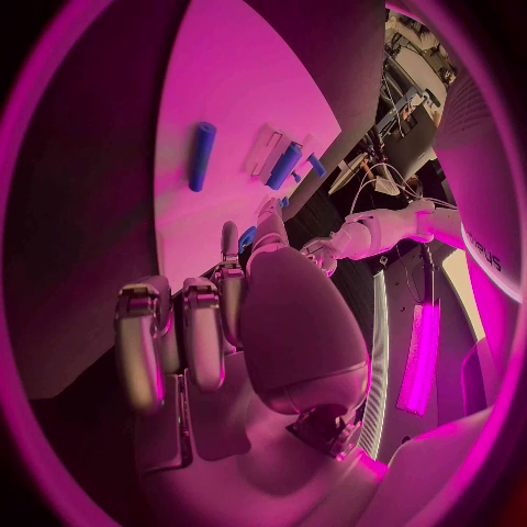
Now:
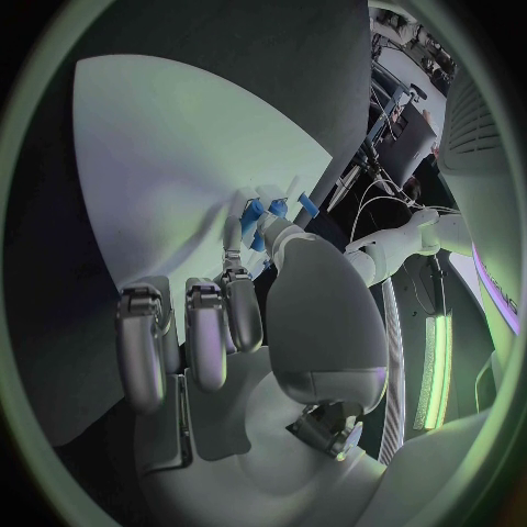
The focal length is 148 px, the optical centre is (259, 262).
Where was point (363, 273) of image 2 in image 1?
[361, 241]
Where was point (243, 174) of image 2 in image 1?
[273, 110]
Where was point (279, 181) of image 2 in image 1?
[296, 132]
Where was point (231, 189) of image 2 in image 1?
[262, 119]
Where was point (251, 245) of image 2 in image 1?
[268, 180]
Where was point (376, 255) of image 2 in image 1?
[372, 228]
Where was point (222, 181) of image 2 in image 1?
[258, 109]
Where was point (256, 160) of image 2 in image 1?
[284, 103]
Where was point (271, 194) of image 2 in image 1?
[291, 137]
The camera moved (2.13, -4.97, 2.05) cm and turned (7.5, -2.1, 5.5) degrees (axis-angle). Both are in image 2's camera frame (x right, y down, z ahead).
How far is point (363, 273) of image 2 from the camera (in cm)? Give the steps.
Match in image 1: (361, 241)
Lens distortion: too large to triangulate
Depth: about 30.9 cm
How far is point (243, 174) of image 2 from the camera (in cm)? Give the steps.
Match in image 1: (273, 110)
Lens distortion: too large to triangulate
Depth: about 11.6 cm
